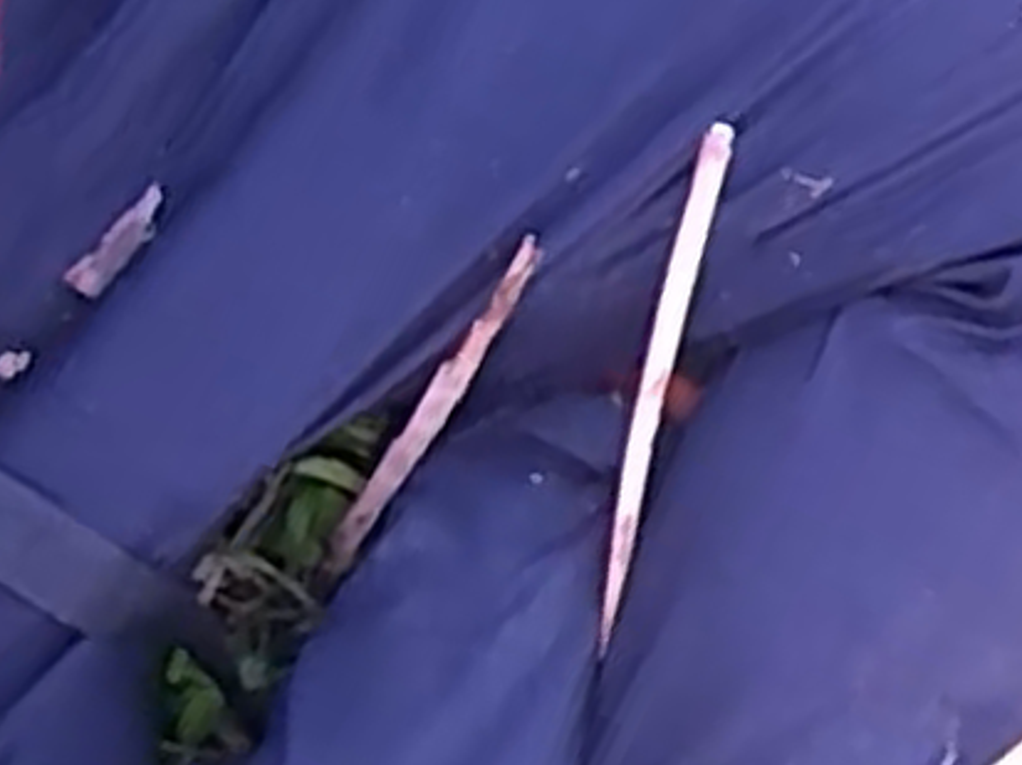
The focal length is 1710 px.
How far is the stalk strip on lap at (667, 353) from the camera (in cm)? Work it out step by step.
Edges: (724, 123), (597, 643)
Actual size ≈ 14.4 cm
Size in pixels = √((724 - 597)² + (643 - 123)²) = 535 px
Depth = focal length × actual size / size in pixels = 1710 × 14.4 / 535 = 46.0 cm
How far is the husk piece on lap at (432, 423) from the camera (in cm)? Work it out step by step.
Edges: (537, 246), (332, 569)
Actual size ≈ 11.1 cm
Size in pixels = √((537 - 332)² + (569 - 246)²) = 383 px
Depth = focal length × actual size / size in pixels = 1710 × 11.1 / 383 = 49.6 cm
